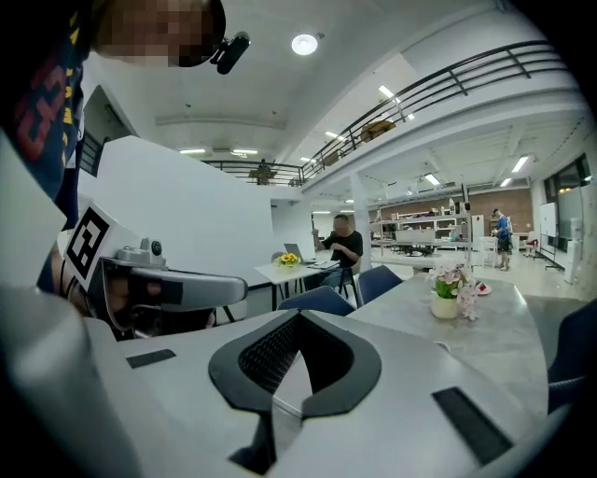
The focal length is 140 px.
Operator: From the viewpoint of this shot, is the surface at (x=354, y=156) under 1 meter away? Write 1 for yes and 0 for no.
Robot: 0
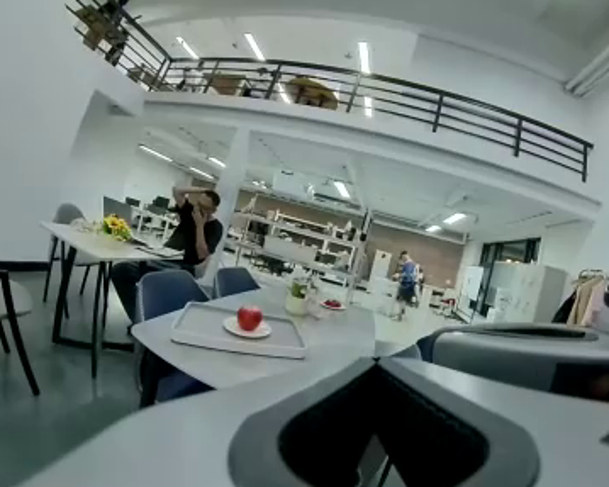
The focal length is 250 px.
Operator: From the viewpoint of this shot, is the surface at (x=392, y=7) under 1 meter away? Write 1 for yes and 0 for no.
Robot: 0
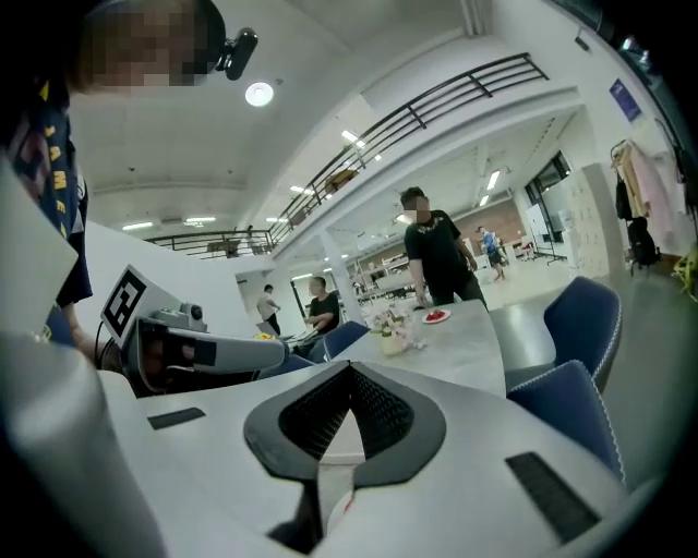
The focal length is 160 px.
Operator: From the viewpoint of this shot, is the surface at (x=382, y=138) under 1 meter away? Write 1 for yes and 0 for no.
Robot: 0
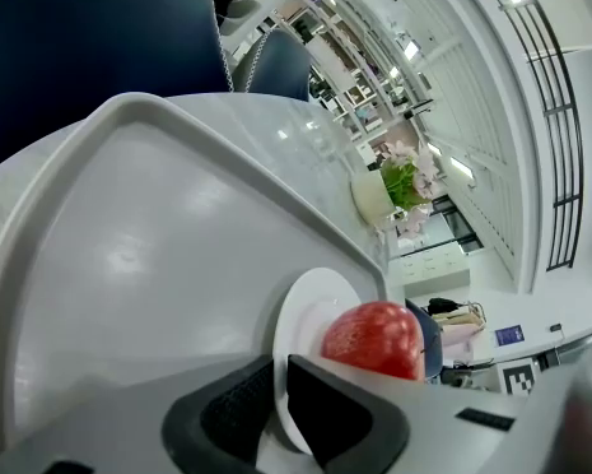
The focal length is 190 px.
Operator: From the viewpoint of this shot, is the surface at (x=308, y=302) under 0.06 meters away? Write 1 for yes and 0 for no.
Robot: 0
